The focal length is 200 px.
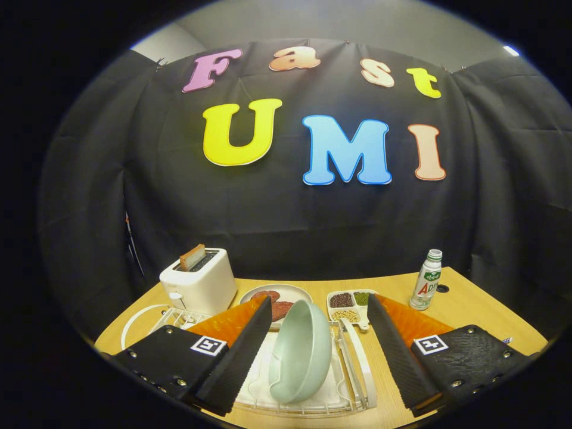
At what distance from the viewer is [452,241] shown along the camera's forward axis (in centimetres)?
68.6

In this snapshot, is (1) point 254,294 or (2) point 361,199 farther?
(2) point 361,199

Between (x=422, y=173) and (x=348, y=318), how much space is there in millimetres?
713

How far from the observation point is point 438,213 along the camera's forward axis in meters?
0.679

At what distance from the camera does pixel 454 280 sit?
0.466 m

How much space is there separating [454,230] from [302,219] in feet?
2.447

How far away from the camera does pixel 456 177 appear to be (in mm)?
646

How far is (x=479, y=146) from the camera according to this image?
536mm

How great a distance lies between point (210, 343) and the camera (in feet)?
0.223

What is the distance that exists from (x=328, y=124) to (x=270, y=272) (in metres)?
0.705

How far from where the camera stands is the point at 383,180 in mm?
686

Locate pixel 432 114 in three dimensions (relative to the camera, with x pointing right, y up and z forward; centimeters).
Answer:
(66.1, 57.7, 61.8)

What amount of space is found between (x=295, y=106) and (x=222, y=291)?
77.2 centimetres

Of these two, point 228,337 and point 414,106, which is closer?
point 228,337

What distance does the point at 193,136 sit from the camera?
689 mm

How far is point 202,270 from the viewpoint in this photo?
0.413 m

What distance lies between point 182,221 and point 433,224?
1.089m

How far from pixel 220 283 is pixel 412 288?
58.8 cm

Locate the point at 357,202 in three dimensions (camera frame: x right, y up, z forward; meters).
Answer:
(0.271, 0.055, 0.705)

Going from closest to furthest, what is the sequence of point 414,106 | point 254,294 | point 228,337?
point 228,337 < point 254,294 < point 414,106

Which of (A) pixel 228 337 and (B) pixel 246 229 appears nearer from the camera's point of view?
(A) pixel 228 337

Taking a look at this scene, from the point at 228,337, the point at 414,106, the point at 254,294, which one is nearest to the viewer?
the point at 228,337

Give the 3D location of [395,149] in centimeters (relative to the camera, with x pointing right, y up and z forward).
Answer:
(43.3, 31.6, 66.4)
